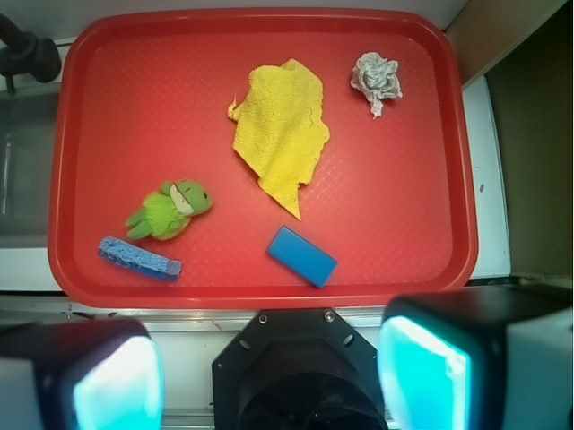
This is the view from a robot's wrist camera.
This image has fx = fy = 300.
Compute the depth of point (167,64) in camera coordinates. Use meters. Number only. 0.304
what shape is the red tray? a rectangle with rounded corners
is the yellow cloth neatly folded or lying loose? it's lying loose and a bit rumpled, not neatly folded.
What distance separates the white paper at (377,81) from the camera (meters)? Number only. 0.291
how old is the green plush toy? can't tell from a photo
